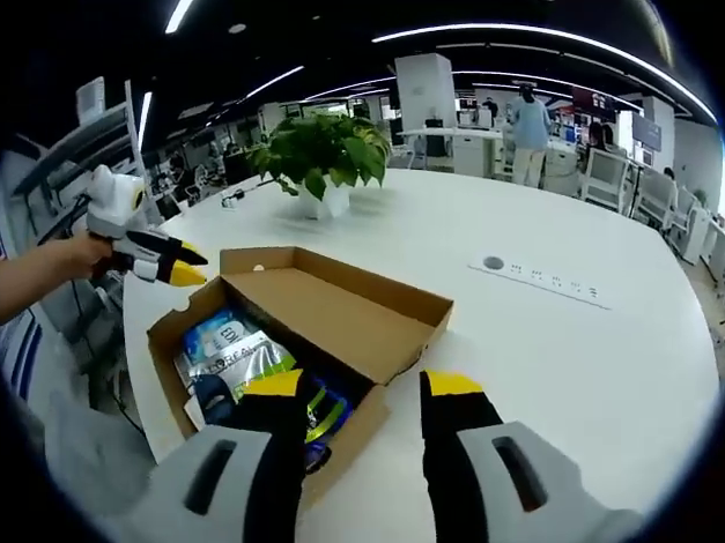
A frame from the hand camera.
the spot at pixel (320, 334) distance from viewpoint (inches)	8.9
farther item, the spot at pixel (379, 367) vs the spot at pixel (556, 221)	spot at pixel (556, 221)
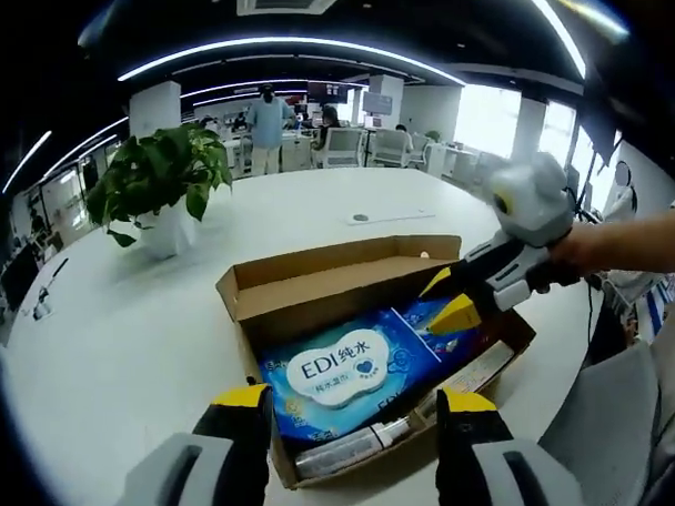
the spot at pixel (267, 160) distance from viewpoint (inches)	102.6
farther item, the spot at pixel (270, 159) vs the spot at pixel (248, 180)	spot at pixel (270, 159)
